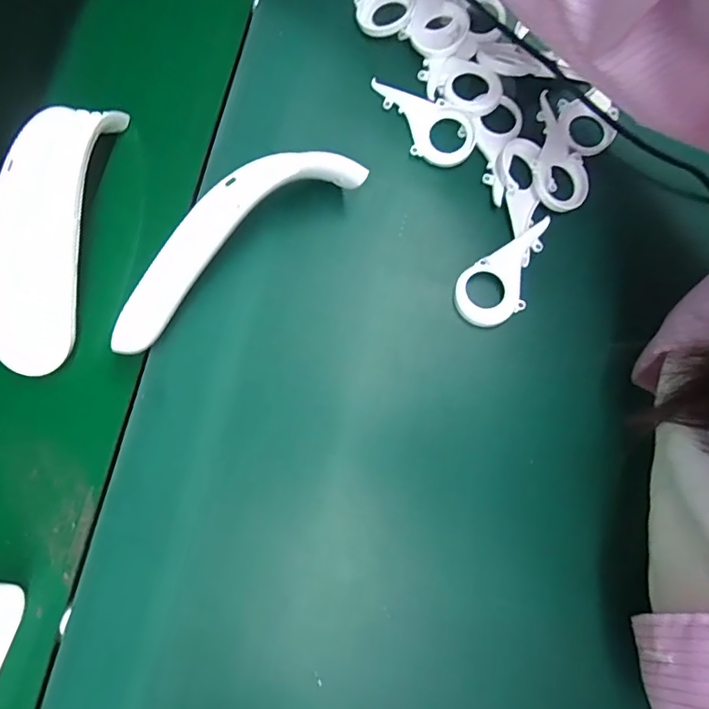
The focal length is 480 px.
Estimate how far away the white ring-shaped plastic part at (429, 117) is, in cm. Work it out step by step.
Edge pixels: (373, 89), (474, 128)
Actual size ~ 8.4 cm
Apparent size = sqrt((474 - 373)**2 + (128 - 89)**2) = 108 px
Distance = focal length * actual size / apparent size = 480 * 8.4 / 108 = 37.3 cm
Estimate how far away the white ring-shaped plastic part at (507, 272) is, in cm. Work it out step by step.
Edge pixels: (455, 284), (550, 223)
Actual size ~ 8.1 cm
Apparent size = sqrt((550 - 455)**2 + (284 - 223)**2) = 113 px
Distance = focal length * actual size / apparent size = 480 * 8.1 / 113 = 34.4 cm
